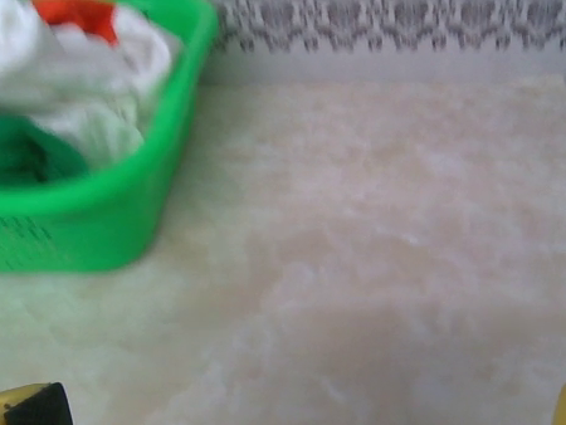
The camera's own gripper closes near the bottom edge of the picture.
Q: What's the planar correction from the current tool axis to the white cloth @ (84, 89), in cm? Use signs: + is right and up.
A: [-11.8, 2.2]
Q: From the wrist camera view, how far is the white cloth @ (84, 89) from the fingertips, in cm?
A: 22.9
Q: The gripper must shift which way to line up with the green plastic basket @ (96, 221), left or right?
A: left
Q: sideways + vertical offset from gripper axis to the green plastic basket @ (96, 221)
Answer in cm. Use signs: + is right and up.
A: [-11.3, -4.2]
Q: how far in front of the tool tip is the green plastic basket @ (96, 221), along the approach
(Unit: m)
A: 0.168
